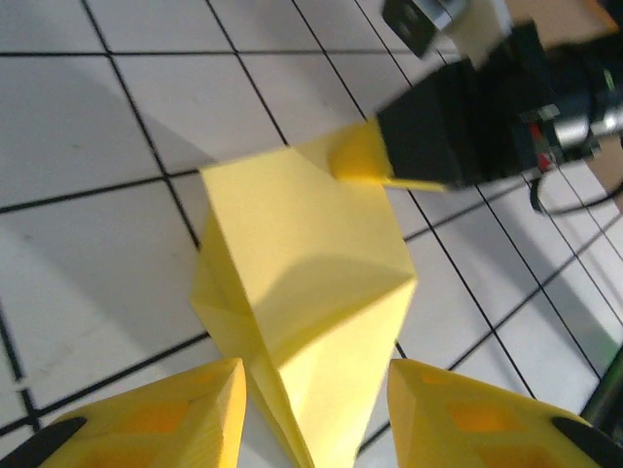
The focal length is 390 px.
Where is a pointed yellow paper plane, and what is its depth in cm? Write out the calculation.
Position in the image: (306, 278)
Endpoints: (211, 335), (415, 279)
Span in pixels = sqrt((415 - 211)^2 + (335 - 279)^2) = 212 px
Real span: about 12.0 cm
Distance from the camera = focal length * real span / span in pixels = 390 * 12.0 / 212 = 22.1 cm
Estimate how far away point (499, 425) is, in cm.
6.9
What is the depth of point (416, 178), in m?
0.194
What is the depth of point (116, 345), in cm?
19.0
